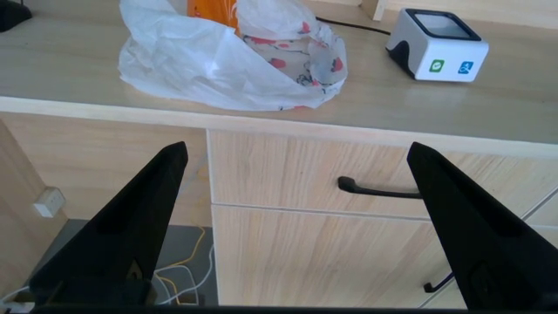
Depth-wise, the surface at [422, 289] or the surface at [375, 152]: which comes first?
The surface at [375, 152]
distance camera the surface at [370, 255]
Roughly 488 millimetres
Estimate the distance between the camera and the surface at [200, 301].
Roughly 1037 millimetres
Find the distance between the surface at [422, 289] and the surface at [370, 255].
Roughly 182 millimetres
From the camera, how far is the surface at [479, 247]?
Roughly 84 millimetres
Taking depth into account, what's the distance between the surface at [369, 237] and the surface at [200, 301]?
Roughly 814 millimetres
How far does the camera sit from the surface at [369, 237]?
Roughly 454 millimetres
